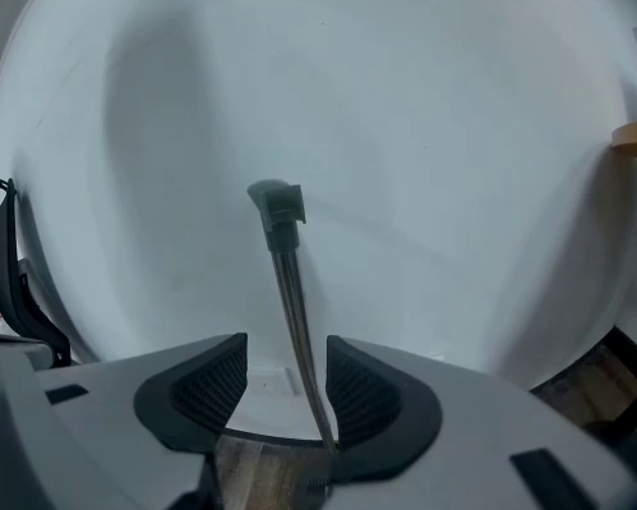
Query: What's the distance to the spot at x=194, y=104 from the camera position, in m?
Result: 0.156
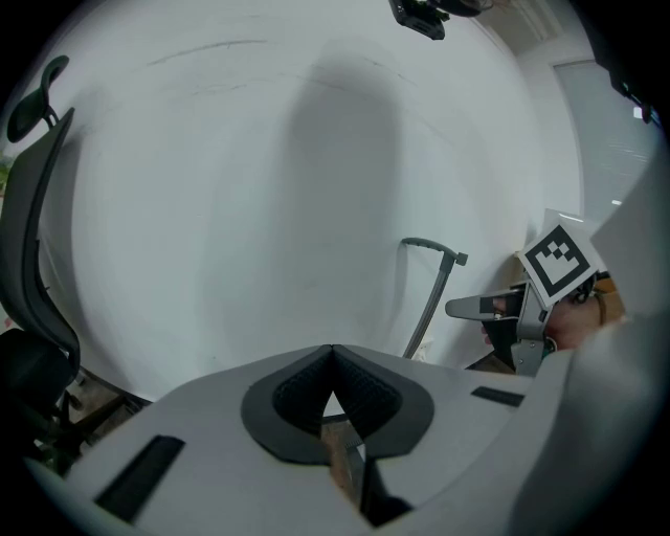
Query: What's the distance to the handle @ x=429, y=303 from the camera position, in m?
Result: 0.263
